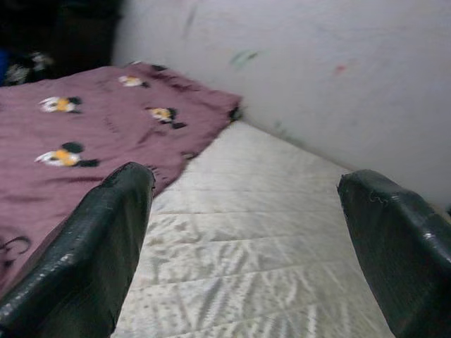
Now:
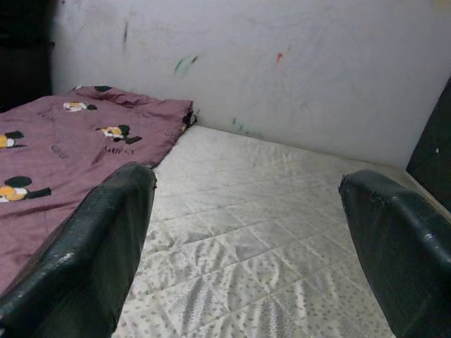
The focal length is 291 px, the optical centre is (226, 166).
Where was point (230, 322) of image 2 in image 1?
[240, 329]
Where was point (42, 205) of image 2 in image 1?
[90, 175]
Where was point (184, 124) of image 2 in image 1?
[229, 119]
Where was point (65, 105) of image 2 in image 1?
[122, 78]
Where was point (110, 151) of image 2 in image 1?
[156, 132]
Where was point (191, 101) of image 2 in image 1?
[240, 97]
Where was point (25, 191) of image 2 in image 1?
[78, 158]
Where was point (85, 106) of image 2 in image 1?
[140, 83]
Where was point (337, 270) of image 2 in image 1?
[354, 302]
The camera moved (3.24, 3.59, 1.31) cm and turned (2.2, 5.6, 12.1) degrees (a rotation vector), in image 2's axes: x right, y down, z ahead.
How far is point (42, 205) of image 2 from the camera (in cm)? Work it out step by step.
In image 1: (90, 175)
Lens distortion: small
Without the rotation = (90, 175) rotated by (-2.2, -5.6, -12.1) degrees = (60, 220)
Disparity in x = 60 - 42 = 18 px
Pixels from centre = 60 - 226 = -166 px
Depth = (focal length * move right - pixels from centre * move ahead) / disparity = (291 * 3.24 - (-166) * 1.31) / 18 = (942.84 - (-217.46)) / 18 = 1160.3 / 18 = 64.5 cm
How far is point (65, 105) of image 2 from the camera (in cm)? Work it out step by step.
In image 1: (122, 78)
Lens distortion: small
Without the rotation = (122, 78) rotated by (-2.2, -5.6, -12.1) degrees = (74, 114)
Disparity in x = 74 - 65 = 9 px, too small to triangulate
Depth: about 123.7 cm
